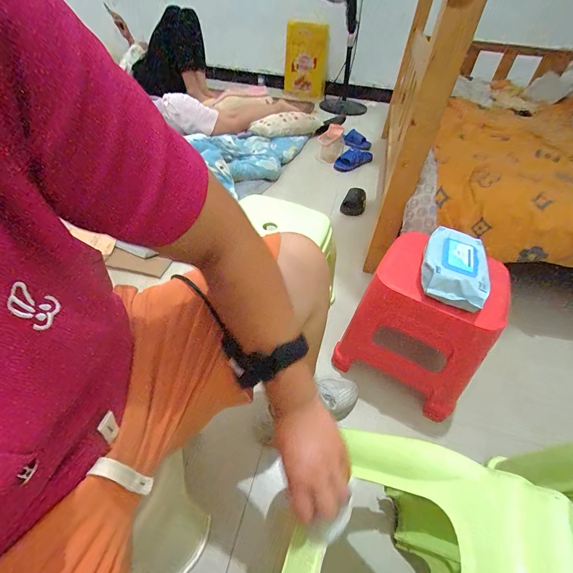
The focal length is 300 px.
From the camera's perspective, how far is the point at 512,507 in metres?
0.262

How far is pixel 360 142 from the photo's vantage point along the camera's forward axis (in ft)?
7.030

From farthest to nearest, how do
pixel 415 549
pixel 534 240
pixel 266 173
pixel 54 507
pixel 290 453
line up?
pixel 266 173
pixel 534 240
pixel 415 549
pixel 290 453
pixel 54 507

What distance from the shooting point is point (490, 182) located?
0.885 meters

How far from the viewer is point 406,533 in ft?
1.764

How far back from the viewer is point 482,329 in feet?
1.779

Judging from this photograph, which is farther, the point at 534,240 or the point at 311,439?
the point at 534,240

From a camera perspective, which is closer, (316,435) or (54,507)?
(54,507)

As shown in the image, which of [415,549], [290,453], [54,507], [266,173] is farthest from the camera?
[266,173]

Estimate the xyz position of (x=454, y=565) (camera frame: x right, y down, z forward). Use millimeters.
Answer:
(265, 441, 473)

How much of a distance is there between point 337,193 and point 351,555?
1519 mm

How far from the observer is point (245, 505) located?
1.906 ft

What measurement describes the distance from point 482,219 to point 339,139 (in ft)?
3.761

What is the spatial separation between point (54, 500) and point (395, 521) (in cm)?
58.7

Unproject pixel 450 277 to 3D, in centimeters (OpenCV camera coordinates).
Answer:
(29.8, -1.6, 54.4)

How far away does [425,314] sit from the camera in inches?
23.18

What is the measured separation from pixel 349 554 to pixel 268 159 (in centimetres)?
156.3

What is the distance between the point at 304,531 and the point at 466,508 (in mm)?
166

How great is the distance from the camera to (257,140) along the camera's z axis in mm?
1879

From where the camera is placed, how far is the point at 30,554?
0.700ft

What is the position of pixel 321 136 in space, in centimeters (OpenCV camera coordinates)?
(21.4, -91.1, 182.3)

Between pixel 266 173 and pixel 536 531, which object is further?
pixel 266 173

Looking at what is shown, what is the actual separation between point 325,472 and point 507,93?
269.3cm
